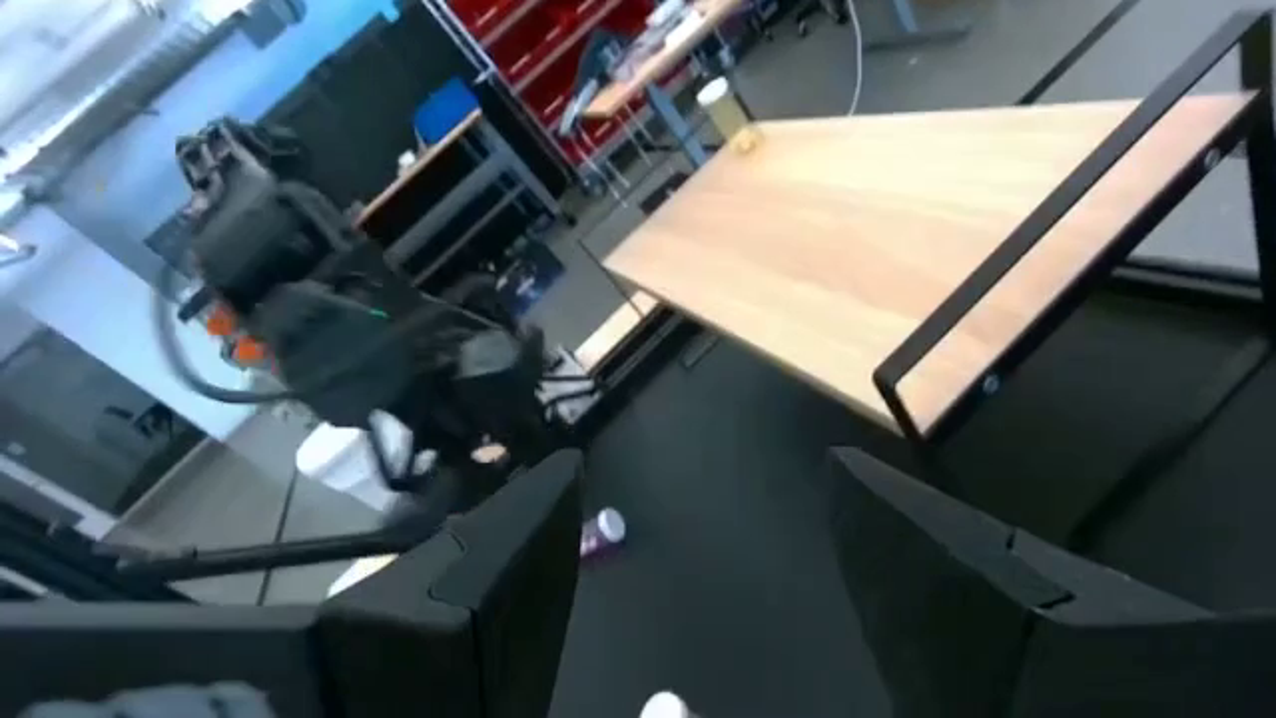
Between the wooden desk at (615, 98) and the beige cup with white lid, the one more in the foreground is the beige cup with white lid.
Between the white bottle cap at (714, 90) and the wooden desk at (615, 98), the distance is 82.9 in.
